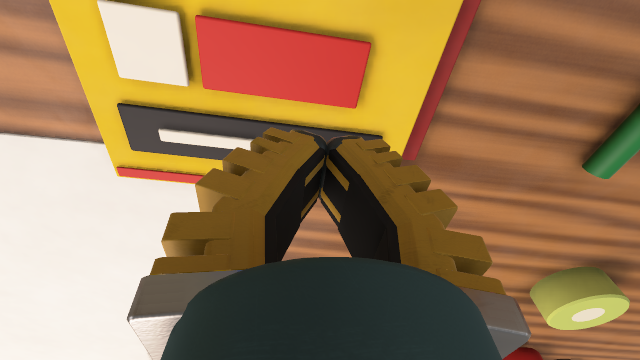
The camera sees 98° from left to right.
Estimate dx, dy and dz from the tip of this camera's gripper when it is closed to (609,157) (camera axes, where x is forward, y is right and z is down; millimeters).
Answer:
(159, 284, -21)

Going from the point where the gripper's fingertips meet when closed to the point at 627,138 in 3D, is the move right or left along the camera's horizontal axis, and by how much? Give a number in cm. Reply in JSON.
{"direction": "right", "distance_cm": 28.7}

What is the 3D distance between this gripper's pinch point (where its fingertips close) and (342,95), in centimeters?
12.1

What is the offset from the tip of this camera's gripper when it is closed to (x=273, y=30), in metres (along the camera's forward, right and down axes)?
(0.071, -0.032, -0.100)

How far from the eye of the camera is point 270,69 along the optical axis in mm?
206

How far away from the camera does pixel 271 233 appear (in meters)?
0.073

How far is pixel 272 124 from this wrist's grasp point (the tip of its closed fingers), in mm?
133

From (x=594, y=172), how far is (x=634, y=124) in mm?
53

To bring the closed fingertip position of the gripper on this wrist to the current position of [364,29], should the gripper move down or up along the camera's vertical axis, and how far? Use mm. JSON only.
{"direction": "up", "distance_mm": 104}

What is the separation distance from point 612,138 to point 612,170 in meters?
0.032

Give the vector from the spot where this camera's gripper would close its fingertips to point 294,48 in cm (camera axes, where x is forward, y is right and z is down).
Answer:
(7.9, -1.9, -9.1)

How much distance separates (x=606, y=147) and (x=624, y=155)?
15 millimetres

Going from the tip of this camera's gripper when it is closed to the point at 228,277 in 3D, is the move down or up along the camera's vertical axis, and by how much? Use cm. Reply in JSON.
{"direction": "down", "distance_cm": 1.8}

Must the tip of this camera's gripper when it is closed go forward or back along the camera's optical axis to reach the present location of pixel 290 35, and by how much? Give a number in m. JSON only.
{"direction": "forward", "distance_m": 0.073}

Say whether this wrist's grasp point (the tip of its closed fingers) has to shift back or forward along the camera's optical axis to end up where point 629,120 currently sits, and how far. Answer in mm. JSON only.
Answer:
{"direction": "forward", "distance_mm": 145}

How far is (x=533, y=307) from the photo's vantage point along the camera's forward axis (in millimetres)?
511

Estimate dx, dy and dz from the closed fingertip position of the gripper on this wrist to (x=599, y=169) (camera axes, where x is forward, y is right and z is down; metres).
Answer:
(0.167, 0.282, -0.010)

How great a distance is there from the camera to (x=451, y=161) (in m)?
0.303

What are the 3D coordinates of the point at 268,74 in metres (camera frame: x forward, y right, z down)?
(0.208, -0.038, -0.078)

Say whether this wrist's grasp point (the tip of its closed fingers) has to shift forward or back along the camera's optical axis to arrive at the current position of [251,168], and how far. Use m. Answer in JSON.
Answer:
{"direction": "back", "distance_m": 0.029}
